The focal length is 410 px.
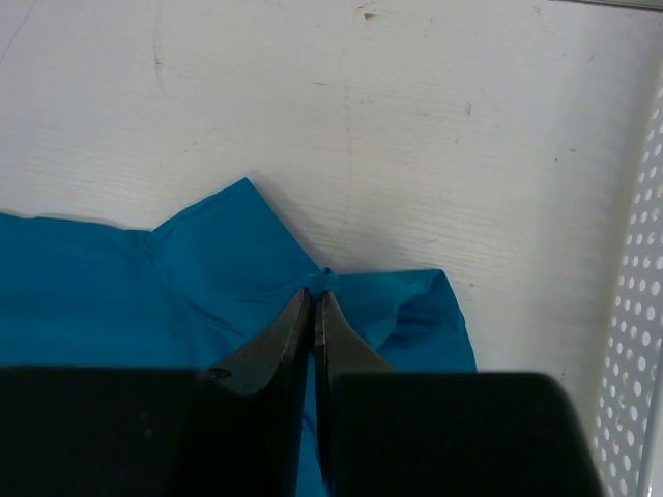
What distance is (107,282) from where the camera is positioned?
0.848 feet

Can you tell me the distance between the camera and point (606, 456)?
200mm

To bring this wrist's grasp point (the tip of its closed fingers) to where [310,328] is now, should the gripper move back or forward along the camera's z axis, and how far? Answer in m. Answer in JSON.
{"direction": "back", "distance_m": 0.046}

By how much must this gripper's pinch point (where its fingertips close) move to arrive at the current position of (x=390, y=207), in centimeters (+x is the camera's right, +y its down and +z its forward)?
(4.1, -4.5, 9.2)

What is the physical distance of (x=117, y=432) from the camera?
30 millimetres

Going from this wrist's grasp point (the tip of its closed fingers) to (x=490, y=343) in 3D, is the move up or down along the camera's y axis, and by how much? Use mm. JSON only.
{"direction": "down", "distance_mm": 36}

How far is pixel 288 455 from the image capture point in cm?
6.8

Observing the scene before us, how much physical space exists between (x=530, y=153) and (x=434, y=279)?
0.09 metres

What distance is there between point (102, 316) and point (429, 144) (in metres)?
0.23

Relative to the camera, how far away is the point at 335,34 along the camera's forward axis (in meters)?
0.24

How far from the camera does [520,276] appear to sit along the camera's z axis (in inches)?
9.27

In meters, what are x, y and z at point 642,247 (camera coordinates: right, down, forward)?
(0.150, -0.003, 0.194)

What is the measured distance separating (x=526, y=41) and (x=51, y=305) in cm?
33.6

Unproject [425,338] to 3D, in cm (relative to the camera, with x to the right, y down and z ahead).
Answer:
(5.4, 4.8, 23.6)

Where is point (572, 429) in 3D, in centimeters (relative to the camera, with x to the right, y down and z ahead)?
(1.9, 1.4, 3.1)

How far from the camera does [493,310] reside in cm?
23.8

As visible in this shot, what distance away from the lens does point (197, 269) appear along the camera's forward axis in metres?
0.25

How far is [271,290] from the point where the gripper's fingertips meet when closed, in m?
0.10

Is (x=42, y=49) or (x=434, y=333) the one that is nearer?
(x=434, y=333)

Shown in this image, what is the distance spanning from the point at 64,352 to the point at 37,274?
5.4cm

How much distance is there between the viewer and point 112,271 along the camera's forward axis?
0.846 feet

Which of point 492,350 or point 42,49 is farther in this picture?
point 42,49

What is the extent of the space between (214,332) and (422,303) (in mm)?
127

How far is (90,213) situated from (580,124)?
30.4cm
